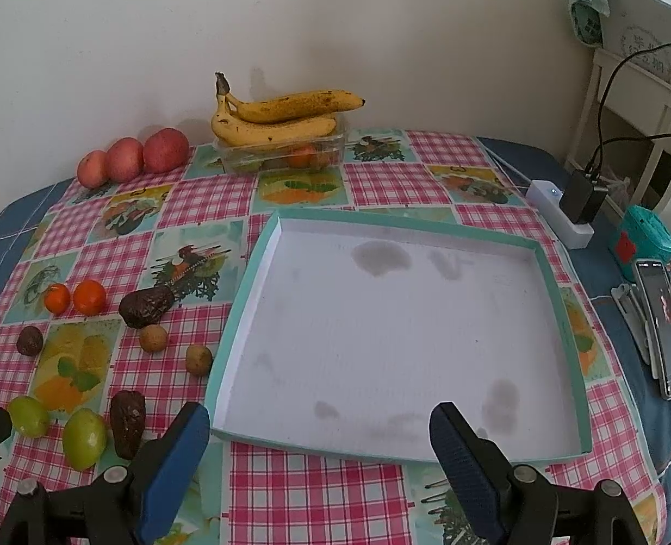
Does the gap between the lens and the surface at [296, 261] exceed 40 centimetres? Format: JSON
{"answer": false}
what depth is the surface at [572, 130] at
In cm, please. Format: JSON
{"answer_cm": 54.4}
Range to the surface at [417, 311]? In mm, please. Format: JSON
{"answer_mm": 289}
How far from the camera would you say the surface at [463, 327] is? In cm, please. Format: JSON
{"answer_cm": 27.8}
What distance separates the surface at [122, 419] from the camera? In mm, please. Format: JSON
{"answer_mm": 191}
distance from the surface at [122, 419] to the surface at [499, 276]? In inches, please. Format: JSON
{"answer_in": 14.5}
